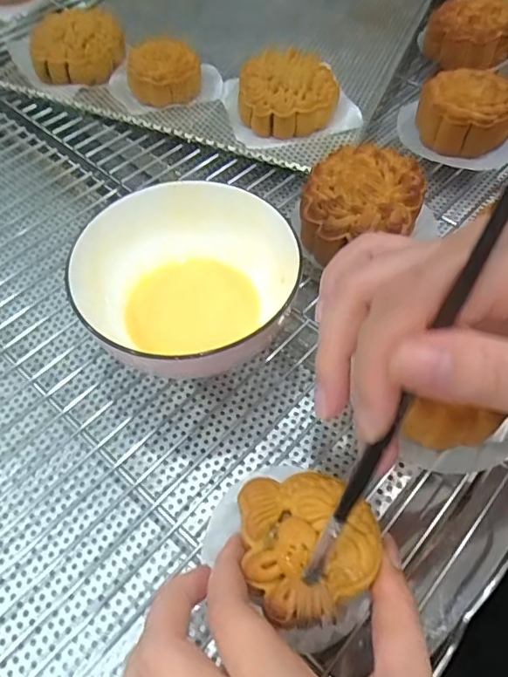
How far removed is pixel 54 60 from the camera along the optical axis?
432 millimetres

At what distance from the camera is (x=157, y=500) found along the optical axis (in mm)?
280

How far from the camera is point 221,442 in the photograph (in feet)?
0.969

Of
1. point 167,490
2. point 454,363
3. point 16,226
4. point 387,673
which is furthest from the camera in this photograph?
point 16,226

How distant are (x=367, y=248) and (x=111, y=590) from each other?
20.3 cm

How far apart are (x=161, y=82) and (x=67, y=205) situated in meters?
0.130

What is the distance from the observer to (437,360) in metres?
0.139

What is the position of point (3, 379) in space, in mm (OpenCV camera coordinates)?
(-155, 25, 322)

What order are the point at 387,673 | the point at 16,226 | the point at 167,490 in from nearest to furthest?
1. the point at 387,673
2. the point at 167,490
3. the point at 16,226

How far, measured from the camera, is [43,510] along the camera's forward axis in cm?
27.9

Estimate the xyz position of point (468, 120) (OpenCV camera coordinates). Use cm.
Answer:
(15.7, -15.9, 38.0)

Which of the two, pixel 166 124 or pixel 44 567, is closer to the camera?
pixel 44 567

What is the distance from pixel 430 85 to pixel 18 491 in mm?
399

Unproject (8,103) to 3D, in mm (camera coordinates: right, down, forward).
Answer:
(-212, -203, 448)

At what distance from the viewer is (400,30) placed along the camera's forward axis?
51.9 centimetres

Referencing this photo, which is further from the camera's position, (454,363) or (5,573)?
(5,573)

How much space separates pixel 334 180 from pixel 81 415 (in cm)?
21.4

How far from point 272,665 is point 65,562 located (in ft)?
0.450

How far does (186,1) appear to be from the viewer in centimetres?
57.5

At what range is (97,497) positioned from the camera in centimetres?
28.2

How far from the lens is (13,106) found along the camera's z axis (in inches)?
17.49

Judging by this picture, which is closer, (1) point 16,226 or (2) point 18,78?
(1) point 16,226

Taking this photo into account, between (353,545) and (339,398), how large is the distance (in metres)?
0.065
